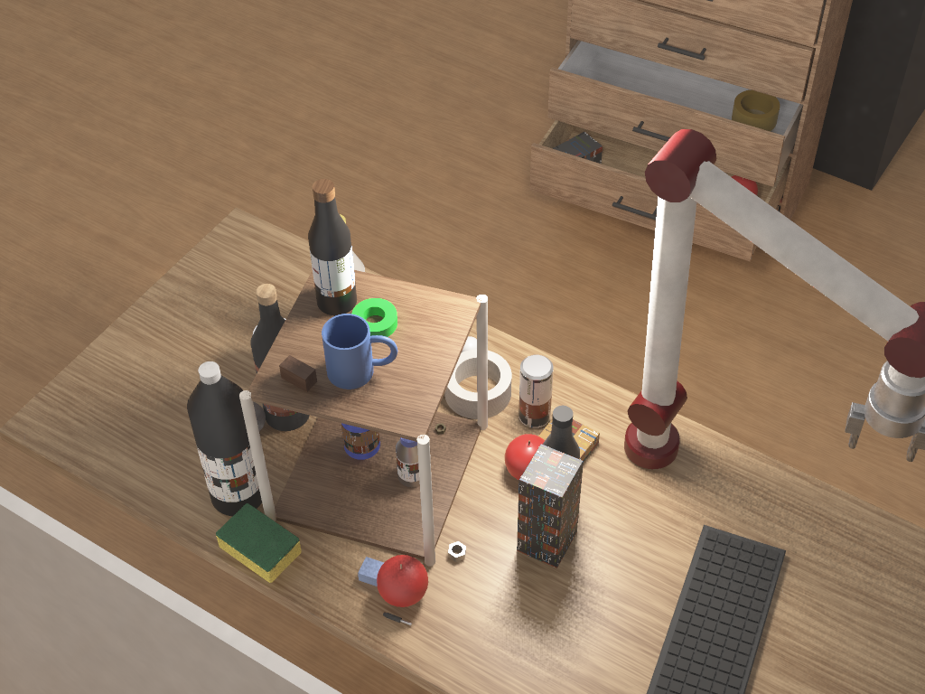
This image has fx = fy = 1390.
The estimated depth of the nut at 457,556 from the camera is 7.0 ft.
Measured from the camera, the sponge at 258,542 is 7.0 ft away.
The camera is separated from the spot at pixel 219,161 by 12.2 ft.
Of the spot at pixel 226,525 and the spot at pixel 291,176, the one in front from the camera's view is the spot at pixel 226,525.
